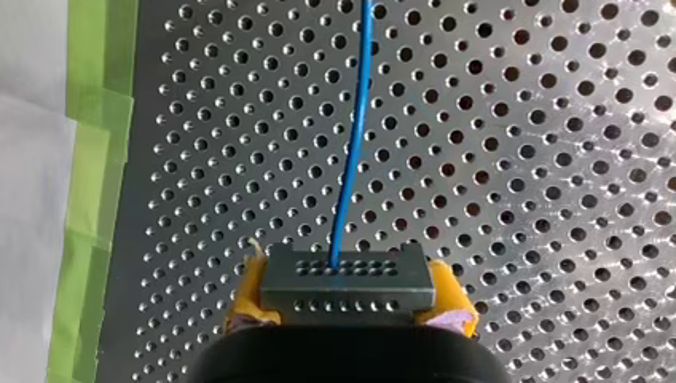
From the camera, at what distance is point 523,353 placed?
0.994 ft

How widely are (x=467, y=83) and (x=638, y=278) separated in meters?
0.153

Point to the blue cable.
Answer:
(351,160)

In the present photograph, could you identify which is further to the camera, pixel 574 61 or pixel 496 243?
pixel 496 243

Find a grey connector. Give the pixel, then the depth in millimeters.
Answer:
[348, 272], 119 millimeters

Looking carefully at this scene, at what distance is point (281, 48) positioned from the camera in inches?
11.60

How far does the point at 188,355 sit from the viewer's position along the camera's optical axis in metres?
0.359

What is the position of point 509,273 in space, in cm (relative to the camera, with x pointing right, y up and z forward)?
(10.4, -4.2, 29.5)

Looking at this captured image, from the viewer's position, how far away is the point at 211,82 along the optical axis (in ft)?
1.029

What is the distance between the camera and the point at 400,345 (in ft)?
0.262

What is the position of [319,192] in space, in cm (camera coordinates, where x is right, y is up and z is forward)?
(-1.3, 0.8, 30.9)

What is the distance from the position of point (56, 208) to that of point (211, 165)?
0.133m

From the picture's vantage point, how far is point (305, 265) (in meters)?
0.123

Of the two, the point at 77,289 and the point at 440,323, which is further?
the point at 77,289

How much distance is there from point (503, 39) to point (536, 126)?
0.052 m

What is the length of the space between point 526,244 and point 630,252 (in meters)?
0.056

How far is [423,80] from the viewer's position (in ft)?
0.921

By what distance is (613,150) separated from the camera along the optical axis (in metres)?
0.268

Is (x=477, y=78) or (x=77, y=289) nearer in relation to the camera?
(x=477, y=78)
